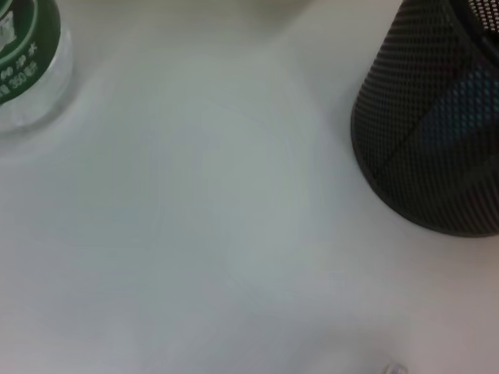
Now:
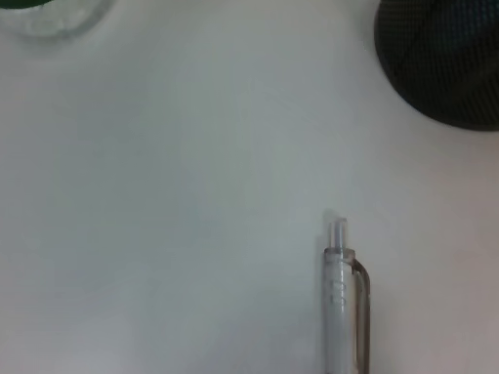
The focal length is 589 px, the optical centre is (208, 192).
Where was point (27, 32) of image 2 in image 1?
out of view
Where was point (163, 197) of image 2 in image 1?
[128, 310]
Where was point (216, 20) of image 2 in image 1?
[185, 114]
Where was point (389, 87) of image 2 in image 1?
[369, 188]
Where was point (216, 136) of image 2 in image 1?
[186, 240]
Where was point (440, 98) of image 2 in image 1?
[424, 206]
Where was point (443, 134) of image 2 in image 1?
[428, 239]
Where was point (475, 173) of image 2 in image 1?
[462, 283]
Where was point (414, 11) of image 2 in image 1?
[394, 124]
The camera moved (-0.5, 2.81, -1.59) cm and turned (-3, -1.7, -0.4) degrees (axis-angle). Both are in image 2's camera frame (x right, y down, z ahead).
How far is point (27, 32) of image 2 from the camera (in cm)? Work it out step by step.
Same point in image 1: out of view, so can't triangulate
Depth by eye ≈ 23.5 cm
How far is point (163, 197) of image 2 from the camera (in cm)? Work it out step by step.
Same point in image 1: (128, 310)
Lens distortion: small
Corrected for the turn = (128, 310) rotated by (3, 1.7, 0.4) degrees = (146, 277)
Parallax in y = 277 - 197 = 80 px
Pixels from centre = 277 - 192 = 85 px
Depth = (focal length · move down - pixels from centre · move ahead) / parallax = (589 · 2.81 - 85 · (-1.59)) / 80 = (1655.09 - (-135.15)) / 80 = 1790.24 / 80 = 22.4 cm
